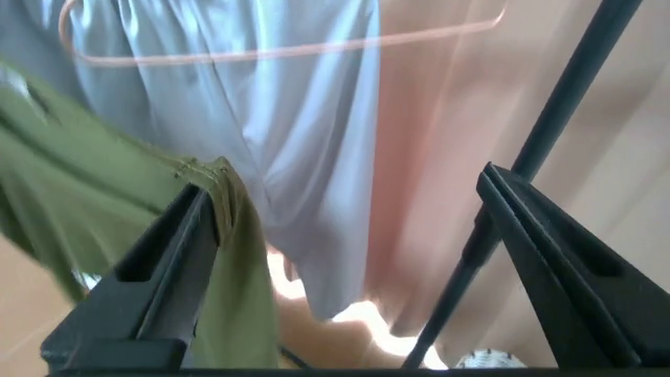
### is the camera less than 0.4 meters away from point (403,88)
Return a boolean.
False

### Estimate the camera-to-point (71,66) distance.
~0.355 meters

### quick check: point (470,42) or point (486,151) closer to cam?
Point (470,42)

